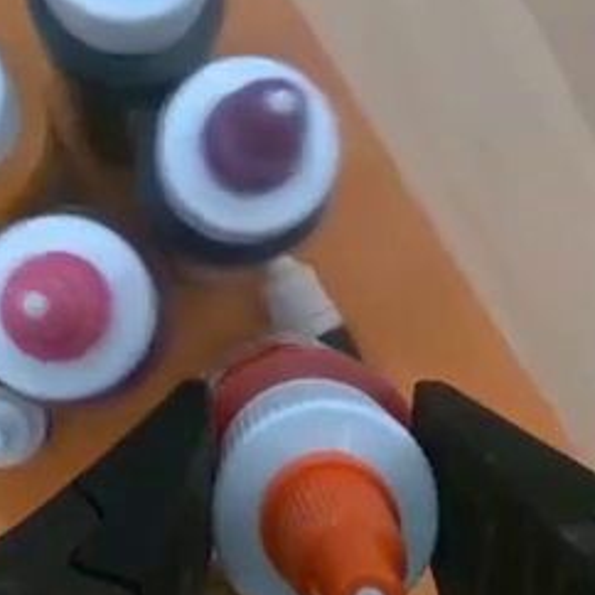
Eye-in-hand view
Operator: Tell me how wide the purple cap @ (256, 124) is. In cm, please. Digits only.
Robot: 1.5
